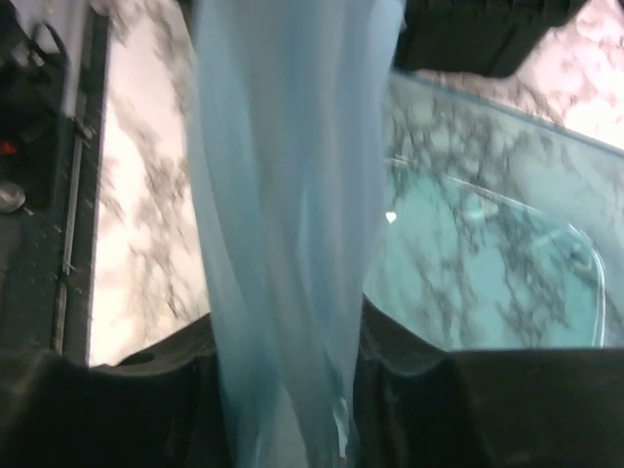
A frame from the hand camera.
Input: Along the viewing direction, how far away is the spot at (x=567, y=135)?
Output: Close to 442 mm.
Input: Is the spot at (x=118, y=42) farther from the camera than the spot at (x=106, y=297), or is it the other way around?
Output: The spot at (x=118, y=42) is more distant.
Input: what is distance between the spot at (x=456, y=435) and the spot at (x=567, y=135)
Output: Roughly 519 mm in a straight line.
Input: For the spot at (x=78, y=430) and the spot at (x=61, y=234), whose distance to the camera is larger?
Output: The spot at (x=61, y=234) lies farther out.
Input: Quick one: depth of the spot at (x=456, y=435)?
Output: I'd say 30 mm.
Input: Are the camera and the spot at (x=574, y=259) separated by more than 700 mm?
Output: no
